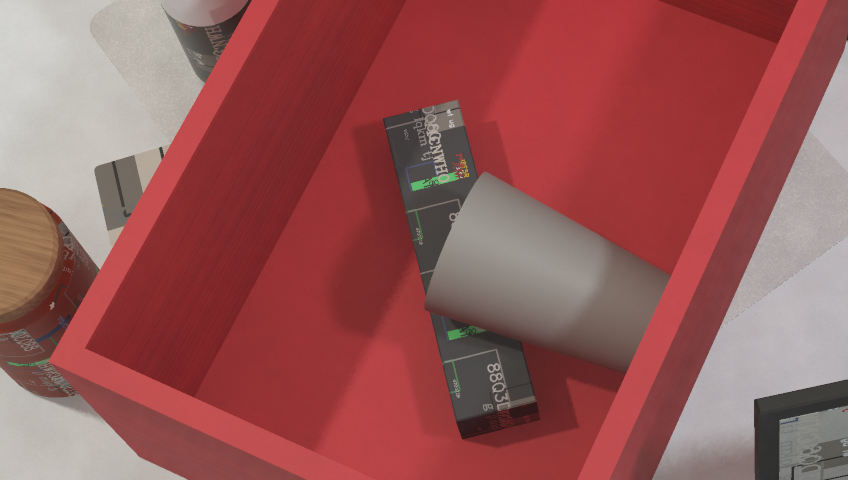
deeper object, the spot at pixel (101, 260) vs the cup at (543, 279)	The spot at pixel (101, 260)
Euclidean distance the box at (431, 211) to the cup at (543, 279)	11.2 cm
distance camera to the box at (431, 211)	102.5 cm
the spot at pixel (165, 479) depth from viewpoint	102.6 cm
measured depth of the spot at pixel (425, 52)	110.1 cm
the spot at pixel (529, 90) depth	108.5 cm
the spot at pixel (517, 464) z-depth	100.4 cm
